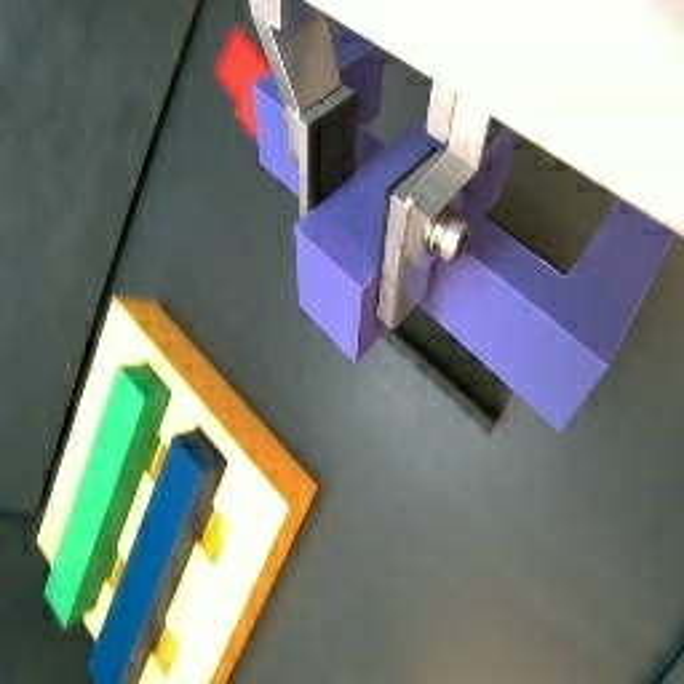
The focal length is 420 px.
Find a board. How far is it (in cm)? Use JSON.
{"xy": [255, 525], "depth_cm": 33.1}
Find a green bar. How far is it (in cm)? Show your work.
Position in the image: (110, 487)
Edge pixels: (80, 487), (130, 504)
Apparent size = sqrt((130 - 80)^2 + (504 - 487)^2) = 53 px
Physical size ≈ 4.5 cm
Depth = focal length * physical size / apparent size = 420 * 4.5 / 53 = 35.7 cm
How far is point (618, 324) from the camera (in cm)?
13.6
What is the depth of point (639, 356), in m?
0.27
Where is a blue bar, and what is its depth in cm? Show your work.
Position in the image: (158, 562)
Edge pixels: (132, 551), (182, 570)
Apparent size = sqrt((182 - 132)^2 + (570 - 551)^2) = 53 px
Physical size ≈ 4.3 cm
Depth = focal length * physical size / apparent size = 420 * 4.3 / 53 = 34.1 cm
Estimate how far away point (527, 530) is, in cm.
29.8
